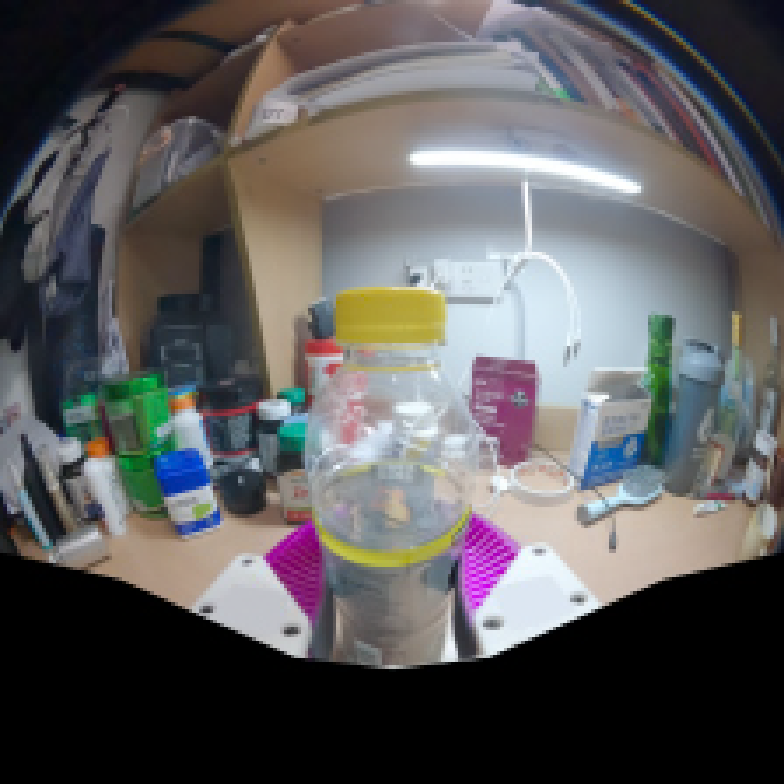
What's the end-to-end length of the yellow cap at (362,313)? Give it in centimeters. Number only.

2.9

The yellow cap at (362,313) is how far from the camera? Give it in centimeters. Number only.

8.0

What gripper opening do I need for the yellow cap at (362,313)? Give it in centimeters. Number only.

1.4

